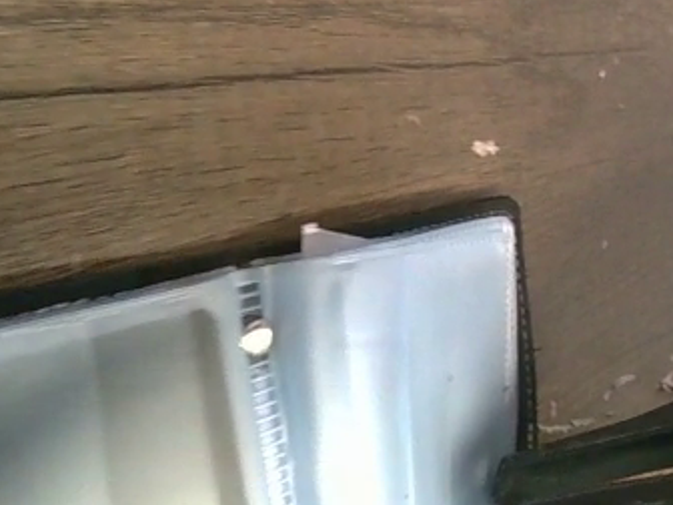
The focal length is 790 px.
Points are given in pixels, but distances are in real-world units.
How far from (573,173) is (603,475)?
0.09m

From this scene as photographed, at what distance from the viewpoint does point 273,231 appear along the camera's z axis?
147mm

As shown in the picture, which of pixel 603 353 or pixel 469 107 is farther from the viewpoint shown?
pixel 603 353

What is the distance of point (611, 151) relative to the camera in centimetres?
22.8

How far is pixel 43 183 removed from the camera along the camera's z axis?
119 mm

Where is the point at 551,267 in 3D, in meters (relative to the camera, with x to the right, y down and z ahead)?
(0.058, 0.004, 0.207)

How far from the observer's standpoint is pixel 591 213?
0.722ft

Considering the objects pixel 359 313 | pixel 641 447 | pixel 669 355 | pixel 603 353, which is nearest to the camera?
pixel 359 313

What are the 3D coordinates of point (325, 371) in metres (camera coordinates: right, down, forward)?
(-0.002, 0.022, 0.141)

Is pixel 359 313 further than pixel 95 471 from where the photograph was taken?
Yes

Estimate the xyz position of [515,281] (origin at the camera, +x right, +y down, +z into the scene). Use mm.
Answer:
(43, 7, 185)

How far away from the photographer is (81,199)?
123mm

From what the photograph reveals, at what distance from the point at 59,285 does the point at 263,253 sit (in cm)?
3.8

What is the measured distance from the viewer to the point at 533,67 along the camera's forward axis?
7.93 inches

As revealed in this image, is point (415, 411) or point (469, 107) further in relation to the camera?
point (469, 107)

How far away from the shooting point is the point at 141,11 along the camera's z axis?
0.13 metres

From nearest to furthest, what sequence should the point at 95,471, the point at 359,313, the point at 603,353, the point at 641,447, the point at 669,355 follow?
the point at 95,471
the point at 359,313
the point at 641,447
the point at 603,353
the point at 669,355

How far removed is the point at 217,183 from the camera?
0.14 metres

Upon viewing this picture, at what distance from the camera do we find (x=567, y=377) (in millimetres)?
212

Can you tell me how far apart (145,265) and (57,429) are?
0.03 m

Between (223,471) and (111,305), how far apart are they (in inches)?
1.30

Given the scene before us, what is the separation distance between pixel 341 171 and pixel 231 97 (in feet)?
0.09

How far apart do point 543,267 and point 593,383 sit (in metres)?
0.04
